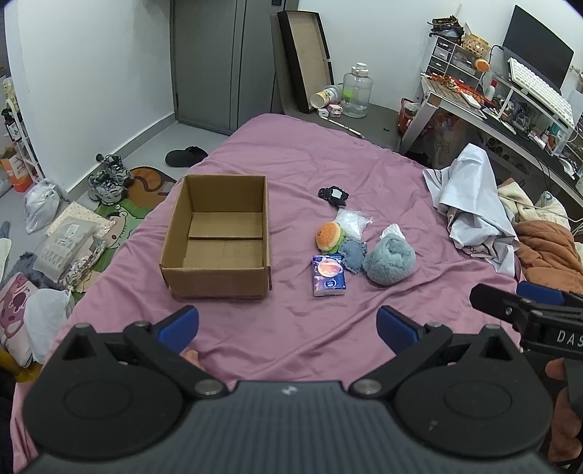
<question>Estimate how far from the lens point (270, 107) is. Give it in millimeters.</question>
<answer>about 1344 mm</answer>
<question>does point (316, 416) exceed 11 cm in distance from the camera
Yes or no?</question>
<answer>no</answer>
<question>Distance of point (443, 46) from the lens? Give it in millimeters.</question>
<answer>about 685 mm</answer>
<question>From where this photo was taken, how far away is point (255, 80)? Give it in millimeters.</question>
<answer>about 1260 mm</answer>
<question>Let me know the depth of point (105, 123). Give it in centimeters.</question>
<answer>about 110.5 cm</answer>
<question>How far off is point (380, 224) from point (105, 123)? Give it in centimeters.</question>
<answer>about 143.0 cm</answer>
